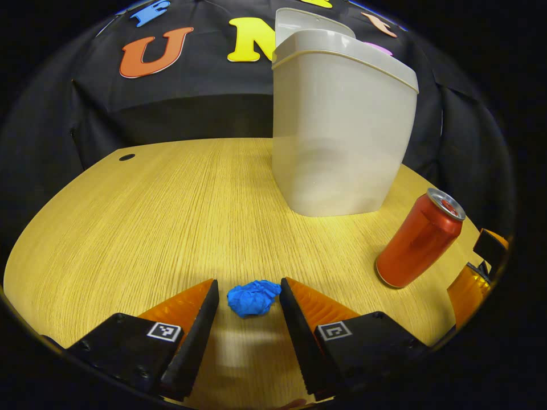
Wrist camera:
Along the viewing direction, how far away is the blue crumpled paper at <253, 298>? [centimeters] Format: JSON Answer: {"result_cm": 12.5}
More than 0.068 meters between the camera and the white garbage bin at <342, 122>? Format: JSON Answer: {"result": true}
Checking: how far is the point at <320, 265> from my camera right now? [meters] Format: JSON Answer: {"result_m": 0.184}
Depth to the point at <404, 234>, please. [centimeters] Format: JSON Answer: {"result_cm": 14.2}
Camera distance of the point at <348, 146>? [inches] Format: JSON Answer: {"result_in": 7.5}
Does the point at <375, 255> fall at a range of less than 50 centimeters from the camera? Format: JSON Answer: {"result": true}
